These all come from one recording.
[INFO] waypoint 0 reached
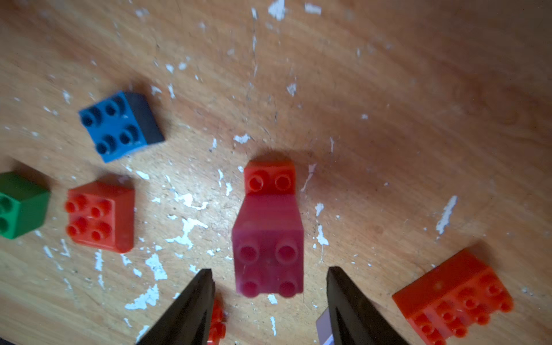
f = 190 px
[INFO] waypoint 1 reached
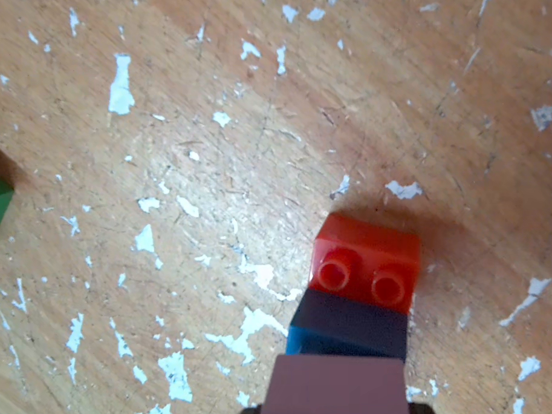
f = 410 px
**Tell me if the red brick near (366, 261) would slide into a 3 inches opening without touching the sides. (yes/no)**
yes

